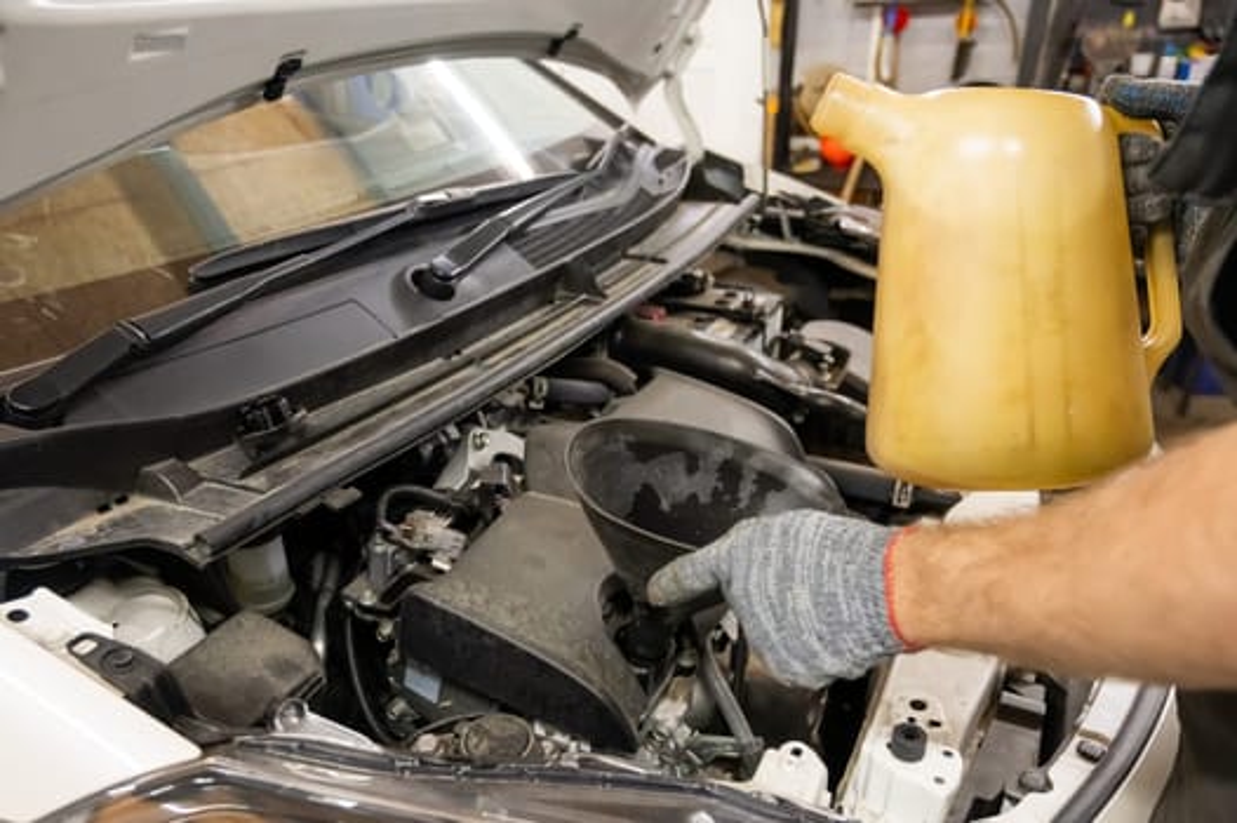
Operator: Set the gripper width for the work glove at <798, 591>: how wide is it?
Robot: Approximately 10.8 cm.
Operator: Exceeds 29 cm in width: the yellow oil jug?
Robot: No.
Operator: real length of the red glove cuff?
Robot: Approximately 7.2 cm.
